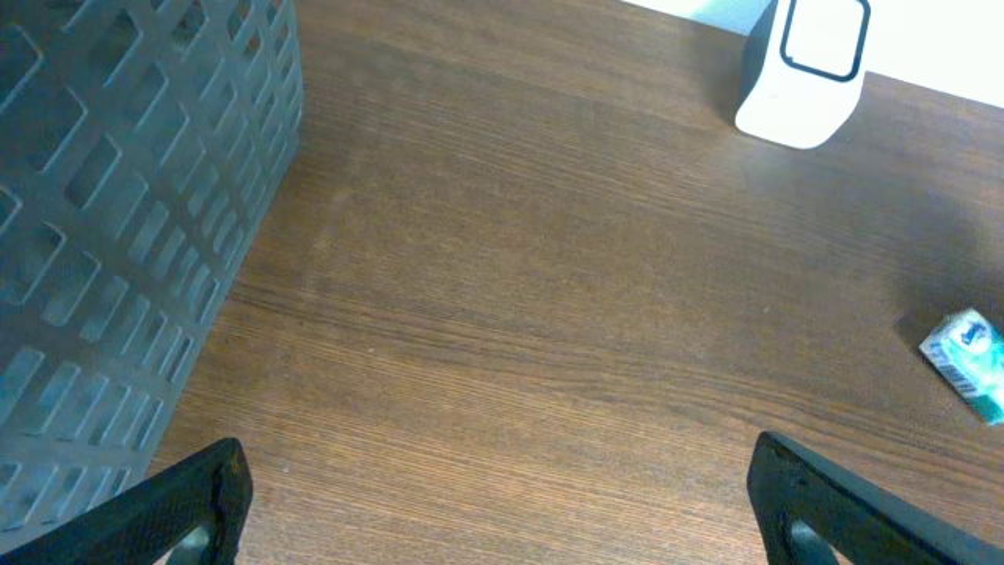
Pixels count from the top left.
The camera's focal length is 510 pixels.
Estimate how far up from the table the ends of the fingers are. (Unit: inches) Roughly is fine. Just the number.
10
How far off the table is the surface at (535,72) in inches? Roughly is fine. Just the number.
0
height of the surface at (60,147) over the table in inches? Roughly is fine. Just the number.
8
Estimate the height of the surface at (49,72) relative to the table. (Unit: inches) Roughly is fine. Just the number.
9
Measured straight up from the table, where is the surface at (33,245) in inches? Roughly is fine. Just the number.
8
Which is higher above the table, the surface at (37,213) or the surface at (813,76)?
surface at (37,213)
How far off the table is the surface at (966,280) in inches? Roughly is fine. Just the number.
0
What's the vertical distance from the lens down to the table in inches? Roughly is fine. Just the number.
14
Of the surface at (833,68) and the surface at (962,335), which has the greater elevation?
surface at (833,68)
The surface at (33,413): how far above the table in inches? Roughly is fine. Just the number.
6
